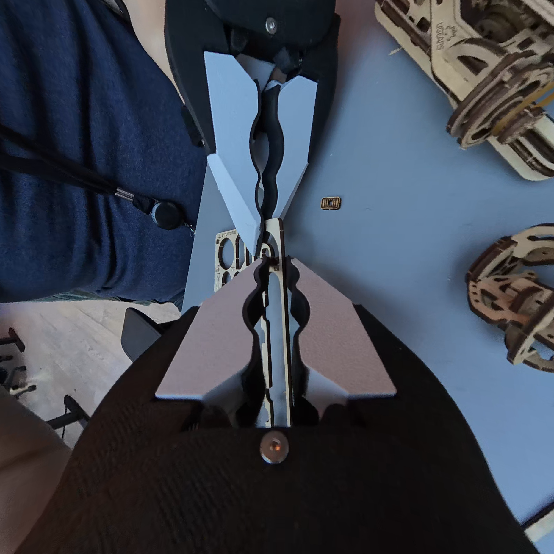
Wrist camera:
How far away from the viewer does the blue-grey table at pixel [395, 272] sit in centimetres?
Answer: Looks like 13.8 centimetres.
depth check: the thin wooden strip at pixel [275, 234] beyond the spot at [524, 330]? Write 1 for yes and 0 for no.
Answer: 1
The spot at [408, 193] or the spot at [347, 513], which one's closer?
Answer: Looks like the spot at [347, 513].
